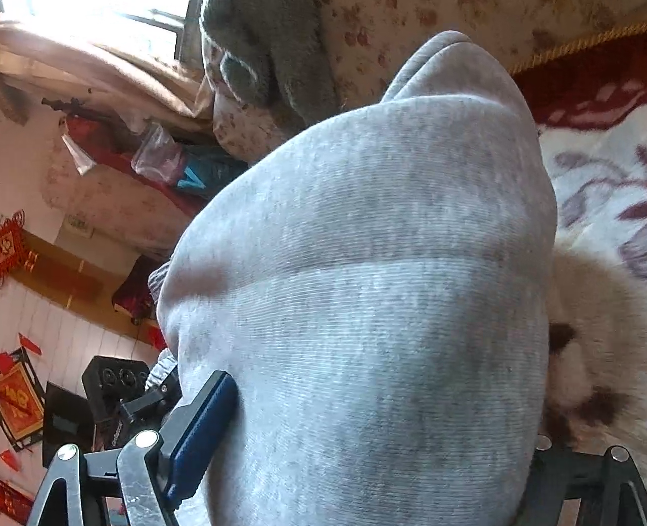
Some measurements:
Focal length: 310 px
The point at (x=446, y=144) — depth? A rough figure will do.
It's about 8 centimeters away.
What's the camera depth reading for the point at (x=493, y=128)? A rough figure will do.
Roughly 8 centimeters from the viewpoint.
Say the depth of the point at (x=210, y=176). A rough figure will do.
Depth: 102 centimeters.
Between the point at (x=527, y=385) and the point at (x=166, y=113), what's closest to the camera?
It looks like the point at (x=527, y=385) is nearer.
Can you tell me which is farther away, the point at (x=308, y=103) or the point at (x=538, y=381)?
The point at (x=308, y=103) is more distant.
